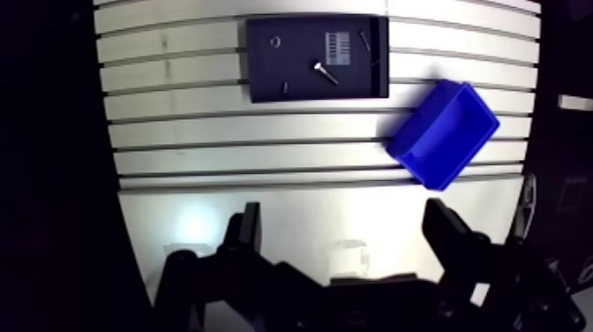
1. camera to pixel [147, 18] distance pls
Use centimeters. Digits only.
46.0
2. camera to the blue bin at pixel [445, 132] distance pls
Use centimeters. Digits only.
54.2
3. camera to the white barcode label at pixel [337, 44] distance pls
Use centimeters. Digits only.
48.1
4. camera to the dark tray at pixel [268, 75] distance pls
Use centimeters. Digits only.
49.7
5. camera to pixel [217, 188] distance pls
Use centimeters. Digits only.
56.8
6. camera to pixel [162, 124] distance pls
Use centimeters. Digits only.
52.8
